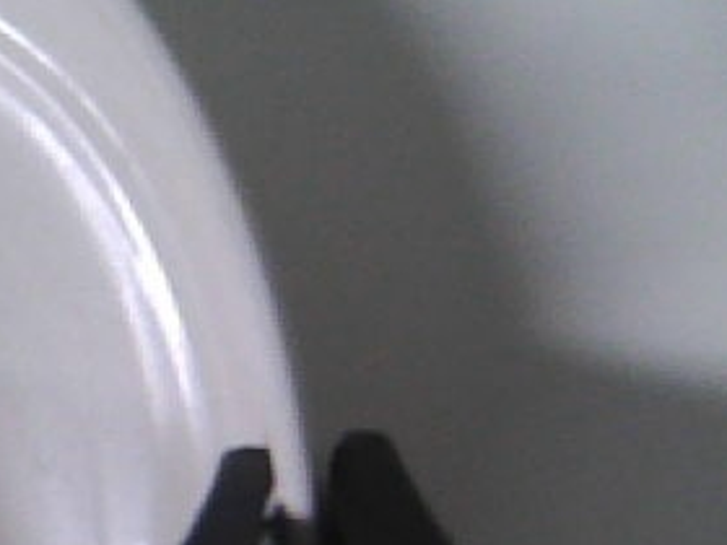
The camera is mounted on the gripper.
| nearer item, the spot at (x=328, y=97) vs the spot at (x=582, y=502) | the spot at (x=582, y=502) |
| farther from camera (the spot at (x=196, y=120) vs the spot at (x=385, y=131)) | the spot at (x=385, y=131) |
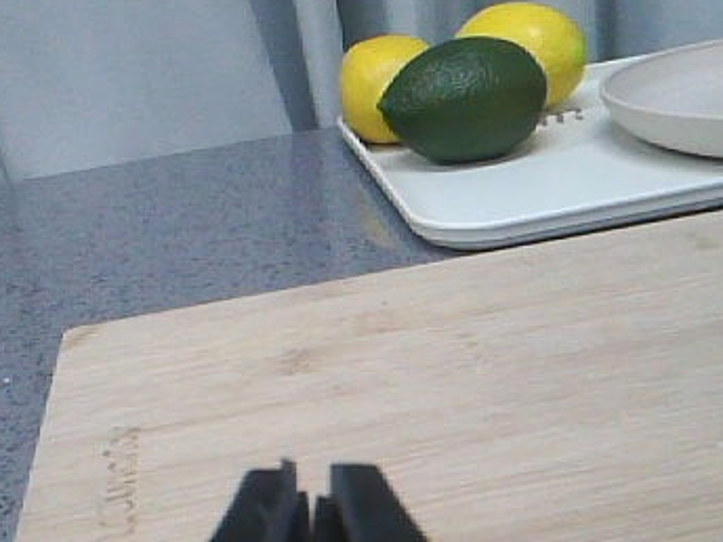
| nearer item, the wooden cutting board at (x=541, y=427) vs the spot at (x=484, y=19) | the wooden cutting board at (x=541, y=427) |
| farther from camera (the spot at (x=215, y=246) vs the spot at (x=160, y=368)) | the spot at (x=215, y=246) |
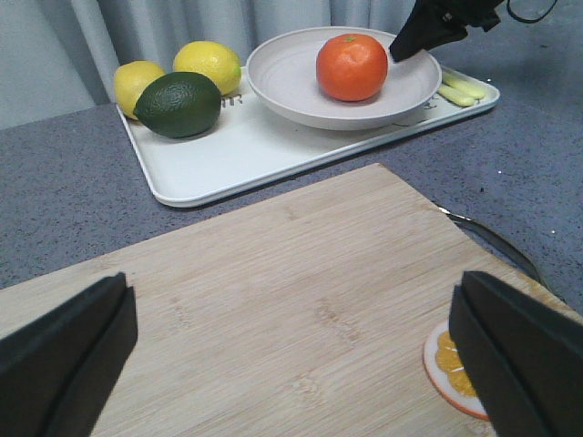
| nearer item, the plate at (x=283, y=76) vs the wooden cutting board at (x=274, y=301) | the wooden cutting board |
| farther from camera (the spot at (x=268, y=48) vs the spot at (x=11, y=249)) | the spot at (x=268, y=48) |
